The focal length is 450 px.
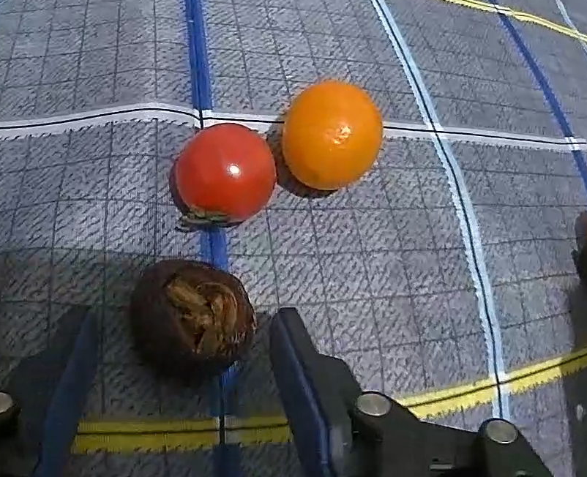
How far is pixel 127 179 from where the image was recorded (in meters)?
0.139

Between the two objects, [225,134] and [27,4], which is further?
[27,4]

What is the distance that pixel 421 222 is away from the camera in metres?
0.169

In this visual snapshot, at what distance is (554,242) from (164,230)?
172 mm

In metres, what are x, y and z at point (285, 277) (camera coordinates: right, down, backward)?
(-0.003, 0.013, -0.145)

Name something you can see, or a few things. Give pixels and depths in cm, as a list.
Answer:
- tabletop [327, 34]: 19.8 cm
- brown wrinkled fruit [193, 327]: 11.1 cm
- red tomato [226, 175]: 12.6 cm

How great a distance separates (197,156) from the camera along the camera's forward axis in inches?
4.98

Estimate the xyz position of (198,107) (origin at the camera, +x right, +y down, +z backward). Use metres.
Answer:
(-0.035, -0.050, -0.162)

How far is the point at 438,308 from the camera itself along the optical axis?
156 mm

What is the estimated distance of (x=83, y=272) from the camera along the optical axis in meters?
0.125

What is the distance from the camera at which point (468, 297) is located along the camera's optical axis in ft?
0.530

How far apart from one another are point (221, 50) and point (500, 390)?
17.6cm

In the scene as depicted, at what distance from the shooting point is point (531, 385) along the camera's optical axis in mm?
156

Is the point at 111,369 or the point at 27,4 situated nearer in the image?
the point at 111,369

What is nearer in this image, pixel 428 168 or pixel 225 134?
pixel 225 134

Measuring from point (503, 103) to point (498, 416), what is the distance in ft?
0.500

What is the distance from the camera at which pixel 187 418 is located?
0.389 feet

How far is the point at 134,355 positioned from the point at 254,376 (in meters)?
0.036
